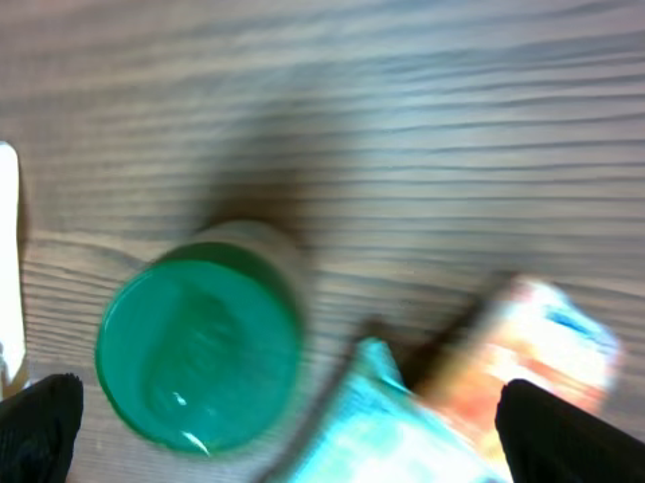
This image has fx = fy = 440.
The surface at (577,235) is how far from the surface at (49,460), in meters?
Best guess: 0.217 meters.

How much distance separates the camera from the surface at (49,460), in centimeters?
Roughly 8.1 centimeters.

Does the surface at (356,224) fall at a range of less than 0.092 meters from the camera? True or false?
false

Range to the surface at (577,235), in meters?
0.208 meters or so.

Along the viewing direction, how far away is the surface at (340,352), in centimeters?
I'd say 22.0 centimeters.

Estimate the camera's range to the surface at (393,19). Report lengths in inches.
7.5 inches, roughly.

